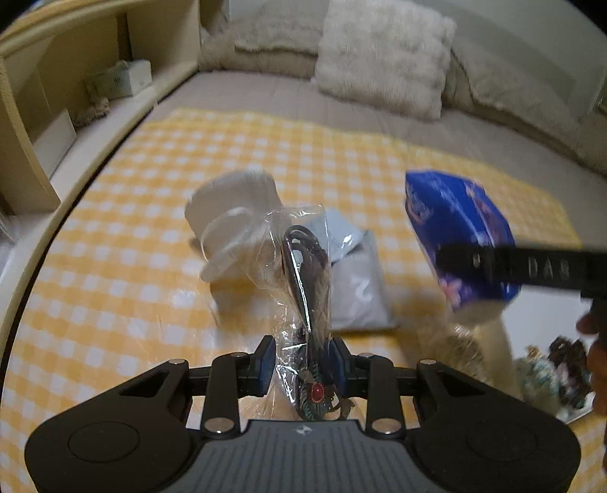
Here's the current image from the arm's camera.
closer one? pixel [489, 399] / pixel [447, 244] Pixel [489, 399]
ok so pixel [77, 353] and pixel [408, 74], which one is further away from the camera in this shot Pixel [408, 74]
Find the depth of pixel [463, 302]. 169 mm
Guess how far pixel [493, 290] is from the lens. 155 mm
